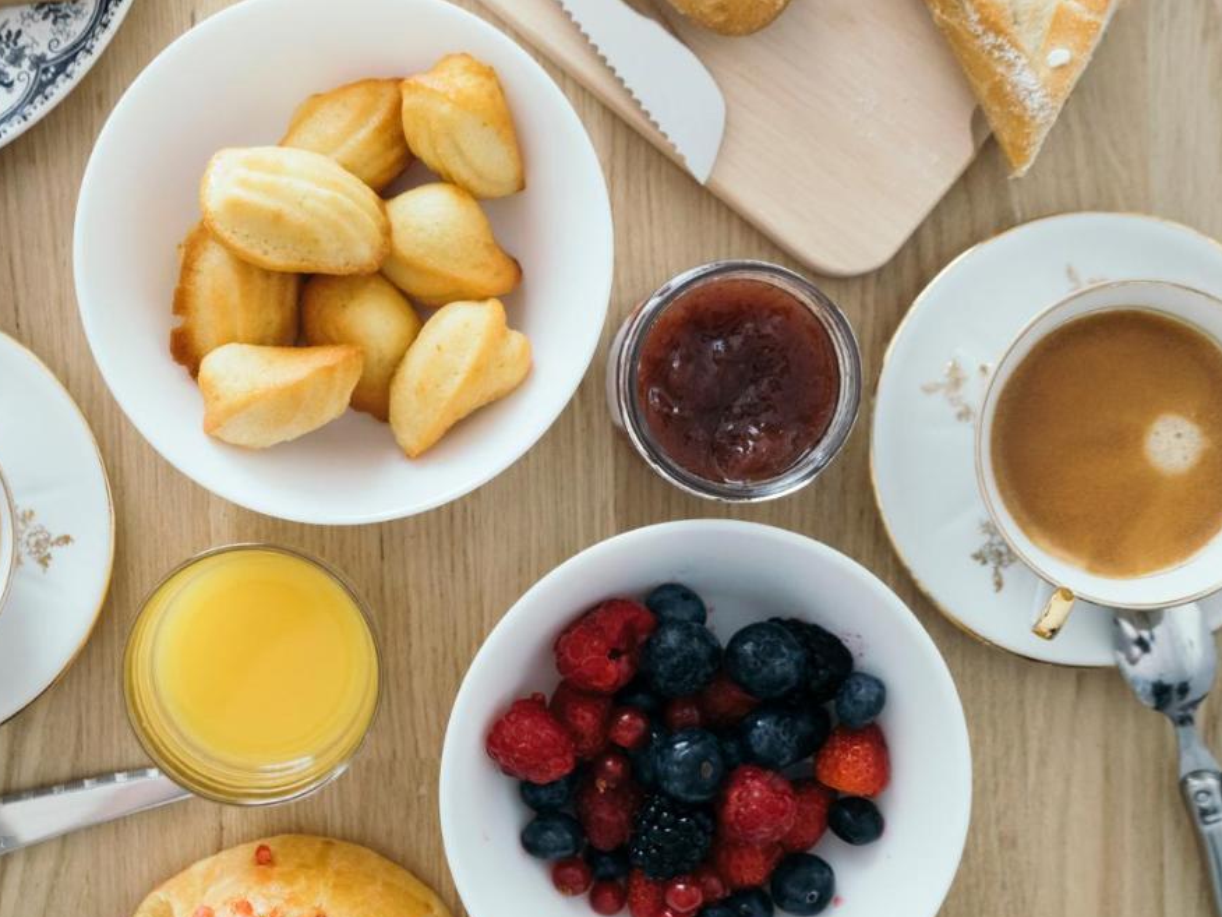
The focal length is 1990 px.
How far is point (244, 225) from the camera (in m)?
0.562
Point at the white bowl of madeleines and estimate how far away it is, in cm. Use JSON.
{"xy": [342, 251], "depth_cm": 56.8}
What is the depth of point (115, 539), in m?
0.643
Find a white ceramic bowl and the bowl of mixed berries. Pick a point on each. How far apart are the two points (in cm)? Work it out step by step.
White ceramic bowl: at (251, 112), depth ≈ 60.1 cm
Bowl of mixed berries: at (706, 786), depth ≈ 58.4 cm
Gap across the image ≈ 24.3 cm
Depth gap = 60.1 - 58.4 = 1.7 cm
Total distance = √(gap across the image² + depth gap²) = √(24.3² + 1.7²) = 24.4 cm
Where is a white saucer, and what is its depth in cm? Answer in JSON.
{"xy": [42, 521], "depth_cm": 63.6}
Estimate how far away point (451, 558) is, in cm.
65.1
